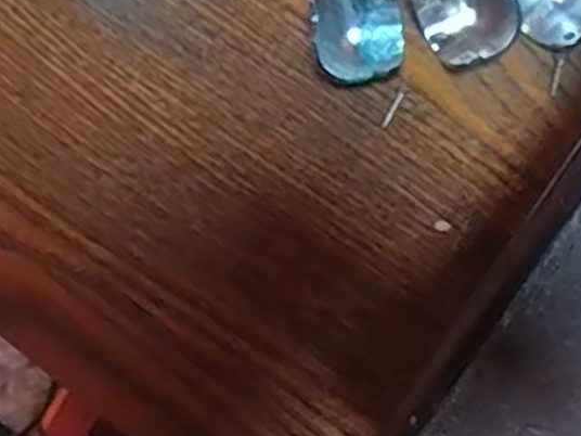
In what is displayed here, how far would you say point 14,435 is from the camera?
0.845 m

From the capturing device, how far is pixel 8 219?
311mm

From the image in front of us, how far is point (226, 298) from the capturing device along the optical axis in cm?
28.8

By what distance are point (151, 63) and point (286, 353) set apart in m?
0.114

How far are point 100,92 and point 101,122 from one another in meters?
0.011

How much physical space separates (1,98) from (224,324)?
0.373 ft

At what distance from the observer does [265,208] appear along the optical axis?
0.290m

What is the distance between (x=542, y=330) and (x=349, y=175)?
130 millimetres

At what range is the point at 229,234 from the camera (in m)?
0.292

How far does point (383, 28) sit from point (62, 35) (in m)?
0.115

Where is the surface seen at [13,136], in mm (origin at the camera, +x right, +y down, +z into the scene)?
(-91, -26, 319)

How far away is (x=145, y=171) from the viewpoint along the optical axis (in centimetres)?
30.4

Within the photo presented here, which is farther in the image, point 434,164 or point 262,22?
point 262,22

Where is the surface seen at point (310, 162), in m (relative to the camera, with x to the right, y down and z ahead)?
(0.008, -0.018, 0.291)

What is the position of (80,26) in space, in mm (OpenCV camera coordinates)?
(-71, -66, 329)

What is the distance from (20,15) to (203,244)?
0.109 meters

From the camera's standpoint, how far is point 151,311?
0.973 feet

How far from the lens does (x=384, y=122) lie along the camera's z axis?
288mm

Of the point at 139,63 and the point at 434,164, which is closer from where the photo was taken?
the point at 434,164

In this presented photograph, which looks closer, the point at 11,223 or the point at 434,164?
the point at 434,164

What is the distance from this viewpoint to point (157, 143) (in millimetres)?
305
